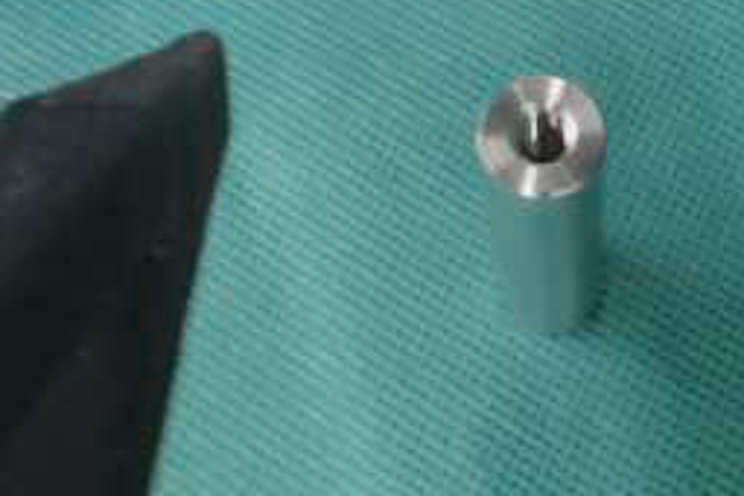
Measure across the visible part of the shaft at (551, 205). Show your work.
Physical size ≈ 1.0 cm
Edges: (497, 205), (602, 205)
Apparent size = 602 − 497 = 105 px
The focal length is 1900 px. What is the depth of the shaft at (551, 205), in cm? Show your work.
Distance = focal length × physical size ÷ apparent size = 1900 × 1.0 ÷ 105 = 18.1 cm
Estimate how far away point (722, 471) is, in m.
0.204
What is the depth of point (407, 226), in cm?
21.7
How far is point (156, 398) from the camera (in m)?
0.138
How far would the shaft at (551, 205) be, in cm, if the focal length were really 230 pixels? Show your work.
Distance = focal length × physical size ÷ apparent size = 230 × 1.0 ÷ 105 = 2.2 cm
